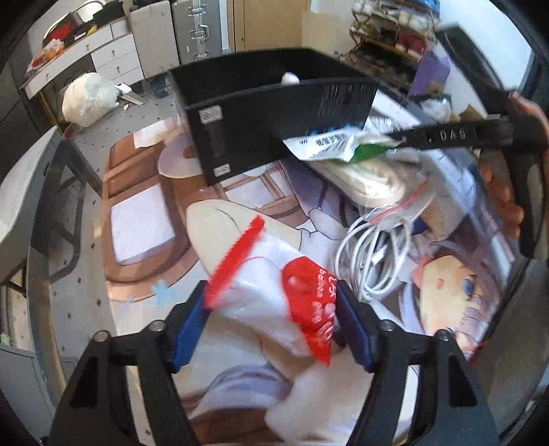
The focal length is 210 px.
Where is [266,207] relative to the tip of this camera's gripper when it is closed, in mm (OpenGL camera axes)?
(-5, 50, -26)

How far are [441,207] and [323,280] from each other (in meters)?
0.171

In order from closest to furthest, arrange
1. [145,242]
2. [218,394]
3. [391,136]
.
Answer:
1. [218,394]
2. [145,242]
3. [391,136]

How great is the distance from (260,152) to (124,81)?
1.737 meters

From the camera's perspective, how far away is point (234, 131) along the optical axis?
0.433 ft

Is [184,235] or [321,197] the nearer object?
[184,235]

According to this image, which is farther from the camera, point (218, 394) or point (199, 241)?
point (199, 241)

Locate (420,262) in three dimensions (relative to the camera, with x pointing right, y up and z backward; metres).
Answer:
(0.118, -0.028, -0.138)

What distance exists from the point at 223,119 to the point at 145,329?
12.4 centimetres

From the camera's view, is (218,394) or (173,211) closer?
(218,394)

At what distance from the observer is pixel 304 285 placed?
0.313 feet

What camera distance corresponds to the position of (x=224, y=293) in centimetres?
9.1

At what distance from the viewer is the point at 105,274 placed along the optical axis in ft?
0.403

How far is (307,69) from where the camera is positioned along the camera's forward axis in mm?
213

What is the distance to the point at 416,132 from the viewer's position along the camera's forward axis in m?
0.135

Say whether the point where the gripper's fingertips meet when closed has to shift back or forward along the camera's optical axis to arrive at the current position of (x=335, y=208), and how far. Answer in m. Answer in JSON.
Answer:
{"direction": "forward", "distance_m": 0.028}

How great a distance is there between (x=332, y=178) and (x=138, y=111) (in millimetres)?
1484

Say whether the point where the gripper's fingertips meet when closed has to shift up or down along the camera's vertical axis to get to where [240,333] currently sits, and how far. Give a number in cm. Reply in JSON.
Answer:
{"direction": "down", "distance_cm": 2.8}

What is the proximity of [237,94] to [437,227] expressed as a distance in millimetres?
200

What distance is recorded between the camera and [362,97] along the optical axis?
0.510 ft

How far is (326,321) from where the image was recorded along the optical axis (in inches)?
3.49

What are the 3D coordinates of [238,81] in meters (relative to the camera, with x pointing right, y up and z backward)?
(-0.039, 0.168, -0.197)

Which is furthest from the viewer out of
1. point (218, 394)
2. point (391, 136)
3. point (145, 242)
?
point (391, 136)

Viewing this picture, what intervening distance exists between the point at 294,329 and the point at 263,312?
17mm

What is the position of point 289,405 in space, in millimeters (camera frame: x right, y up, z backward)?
(9, -104, -92)

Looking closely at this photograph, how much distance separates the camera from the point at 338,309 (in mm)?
98

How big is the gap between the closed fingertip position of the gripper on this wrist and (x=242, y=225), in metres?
0.046
